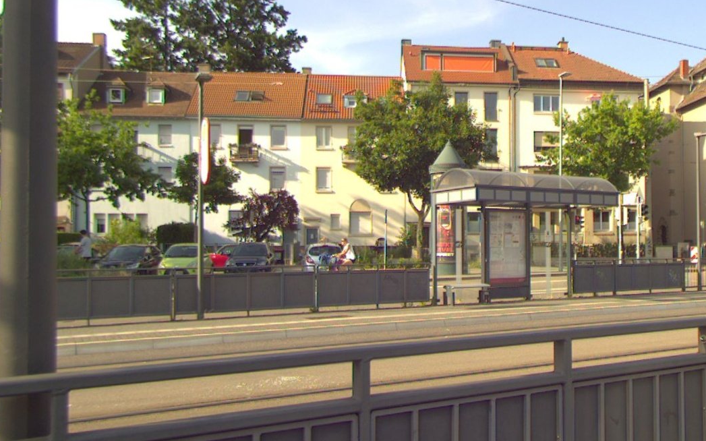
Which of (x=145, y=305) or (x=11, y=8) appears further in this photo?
(x=145, y=305)

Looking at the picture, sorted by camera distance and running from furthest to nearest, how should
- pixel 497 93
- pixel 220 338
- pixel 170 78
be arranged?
1. pixel 170 78
2. pixel 497 93
3. pixel 220 338

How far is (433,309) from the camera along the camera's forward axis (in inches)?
487

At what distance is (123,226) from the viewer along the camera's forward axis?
4562 cm

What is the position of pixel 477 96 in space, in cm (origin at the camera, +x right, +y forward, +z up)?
(927, 4869, 884)

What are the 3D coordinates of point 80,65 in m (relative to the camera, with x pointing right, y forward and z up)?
(-19.43, 50.77, 10.74)

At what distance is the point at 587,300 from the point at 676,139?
46298mm

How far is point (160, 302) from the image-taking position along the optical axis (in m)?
13.0

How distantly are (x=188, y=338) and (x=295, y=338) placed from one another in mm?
1582

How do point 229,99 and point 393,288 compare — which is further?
point 229,99

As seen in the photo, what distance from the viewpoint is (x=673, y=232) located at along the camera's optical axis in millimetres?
53325

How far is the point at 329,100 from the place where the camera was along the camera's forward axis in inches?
1961

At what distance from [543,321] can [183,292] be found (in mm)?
6876

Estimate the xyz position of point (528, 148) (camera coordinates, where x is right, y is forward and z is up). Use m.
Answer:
(13.20, 48.58, 5.17)

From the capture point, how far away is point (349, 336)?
417 inches

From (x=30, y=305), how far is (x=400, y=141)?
26.0 m

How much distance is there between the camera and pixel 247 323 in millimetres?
11061

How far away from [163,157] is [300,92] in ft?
35.3

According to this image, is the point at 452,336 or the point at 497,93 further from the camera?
the point at 497,93

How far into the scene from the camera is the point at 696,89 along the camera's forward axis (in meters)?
50.0

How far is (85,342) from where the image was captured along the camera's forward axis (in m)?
9.81

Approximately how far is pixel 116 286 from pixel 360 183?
36573 mm

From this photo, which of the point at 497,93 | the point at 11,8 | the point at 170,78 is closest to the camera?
the point at 11,8
